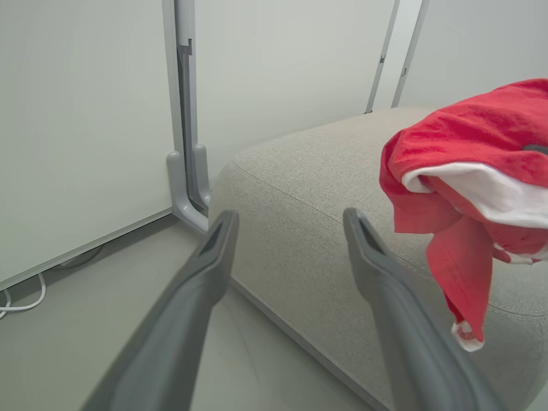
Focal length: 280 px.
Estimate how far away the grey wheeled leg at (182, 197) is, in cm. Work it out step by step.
Real size ~ 19.5 cm
Opposite edges: (167, 158), (195, 228)
Size in the image = sqrt((195 - 167)**2 + (228 - 158)**2) = 75 px
Depth = focal length * real size / size in the image = 280 * 19.5 / 75 = 72.8 cm
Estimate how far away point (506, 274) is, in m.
0.307
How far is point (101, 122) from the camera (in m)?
0.545
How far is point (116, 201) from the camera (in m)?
0.636
